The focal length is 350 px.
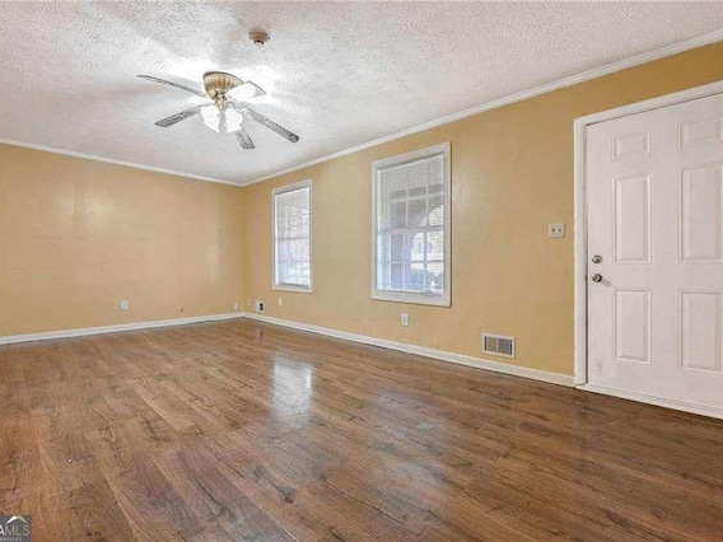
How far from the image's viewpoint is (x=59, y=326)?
4592mm

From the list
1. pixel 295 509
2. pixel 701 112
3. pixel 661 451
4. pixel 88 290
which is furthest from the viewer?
pixel 88 290

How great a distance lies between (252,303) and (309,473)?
16.7 ft

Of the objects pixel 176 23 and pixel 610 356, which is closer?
pixel 176 23

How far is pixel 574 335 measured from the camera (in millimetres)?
2790

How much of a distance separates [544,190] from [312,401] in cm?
253

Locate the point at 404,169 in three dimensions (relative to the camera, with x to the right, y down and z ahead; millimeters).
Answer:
(487, -1165, 4014)

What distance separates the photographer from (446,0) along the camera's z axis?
1962mm

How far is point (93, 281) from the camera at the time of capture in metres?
4.87

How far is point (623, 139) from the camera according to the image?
2588 mm

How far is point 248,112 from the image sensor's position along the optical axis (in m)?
2.96

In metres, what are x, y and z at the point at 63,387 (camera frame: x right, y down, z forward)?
(-2.42, 0.94, 2.79)

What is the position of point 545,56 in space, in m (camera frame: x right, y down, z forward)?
(1.31, -1.53, 2.50)

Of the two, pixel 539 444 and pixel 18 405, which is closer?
pixel 539 444

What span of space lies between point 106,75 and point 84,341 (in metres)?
3.36

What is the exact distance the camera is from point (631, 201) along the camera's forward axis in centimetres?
256

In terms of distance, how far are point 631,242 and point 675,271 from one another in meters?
0.32

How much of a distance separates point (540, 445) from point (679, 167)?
2.08 metres

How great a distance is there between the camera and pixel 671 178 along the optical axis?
7.89 feet

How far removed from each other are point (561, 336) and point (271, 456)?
2.39 meters

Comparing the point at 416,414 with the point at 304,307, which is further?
the point at 304,307

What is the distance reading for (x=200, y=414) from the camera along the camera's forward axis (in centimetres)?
230

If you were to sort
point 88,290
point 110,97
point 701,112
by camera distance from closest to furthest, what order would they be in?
point 701,112 < point 110,97 < point 88,290
